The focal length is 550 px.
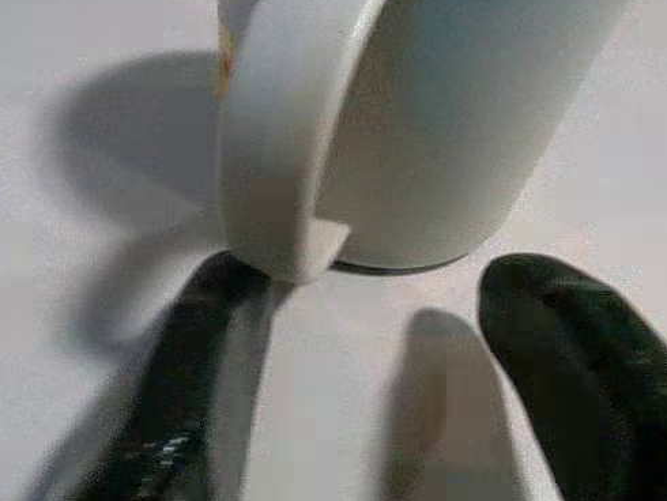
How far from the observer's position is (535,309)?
8.6 cm

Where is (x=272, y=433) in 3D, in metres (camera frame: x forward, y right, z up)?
(0.096, -0.011, -0.032)

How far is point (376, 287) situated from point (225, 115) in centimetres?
6.9

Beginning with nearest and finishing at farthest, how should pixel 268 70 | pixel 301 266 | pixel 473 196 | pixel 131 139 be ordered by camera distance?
1. pixel 268 70
2. pixel 301 266
3. pixel 473 196
4. pixel 131 139

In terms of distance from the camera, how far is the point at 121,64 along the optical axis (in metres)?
0.163

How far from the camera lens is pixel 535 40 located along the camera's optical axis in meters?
0.084

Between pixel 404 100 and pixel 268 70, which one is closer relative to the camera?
pixel 268 70

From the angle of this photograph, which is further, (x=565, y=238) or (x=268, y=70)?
(x=565, y=238)

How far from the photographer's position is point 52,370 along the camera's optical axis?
0.097 m

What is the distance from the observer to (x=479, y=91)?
89 mm

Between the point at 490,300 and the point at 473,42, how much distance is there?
4.6 centimetres

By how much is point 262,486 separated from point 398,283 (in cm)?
5.4

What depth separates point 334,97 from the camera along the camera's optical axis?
0.061m

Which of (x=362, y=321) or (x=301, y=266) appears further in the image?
(x=362, y=321)

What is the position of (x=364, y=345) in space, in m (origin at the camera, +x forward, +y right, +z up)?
(0.112, 0.006, -0.019)

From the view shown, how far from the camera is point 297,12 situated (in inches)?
2.42

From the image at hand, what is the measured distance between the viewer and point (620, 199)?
162 mm

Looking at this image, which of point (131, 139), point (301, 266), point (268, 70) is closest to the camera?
point (268, 70)

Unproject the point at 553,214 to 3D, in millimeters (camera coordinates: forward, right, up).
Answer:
(152, 61, 10)

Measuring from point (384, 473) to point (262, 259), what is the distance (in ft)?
0.152

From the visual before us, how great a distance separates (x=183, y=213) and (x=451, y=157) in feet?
0.208

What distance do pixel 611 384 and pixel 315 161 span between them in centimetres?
4.4

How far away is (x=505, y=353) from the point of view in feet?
0.330
